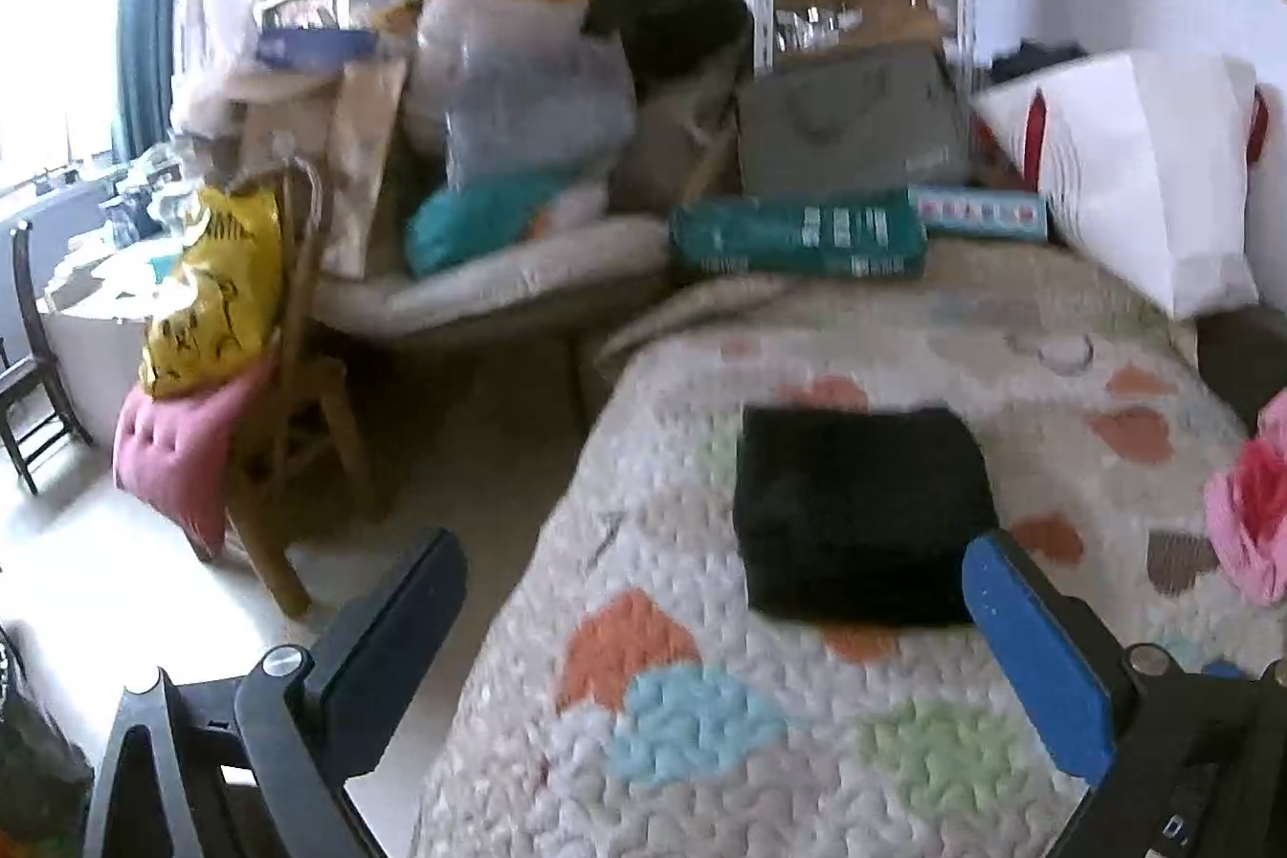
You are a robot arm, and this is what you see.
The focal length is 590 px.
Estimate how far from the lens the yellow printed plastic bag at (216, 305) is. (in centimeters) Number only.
60
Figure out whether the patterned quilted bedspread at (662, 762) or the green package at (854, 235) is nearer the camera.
patterned quilted bedspread
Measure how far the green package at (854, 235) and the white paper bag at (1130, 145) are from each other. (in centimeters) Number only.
39
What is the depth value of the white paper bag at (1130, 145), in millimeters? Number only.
554
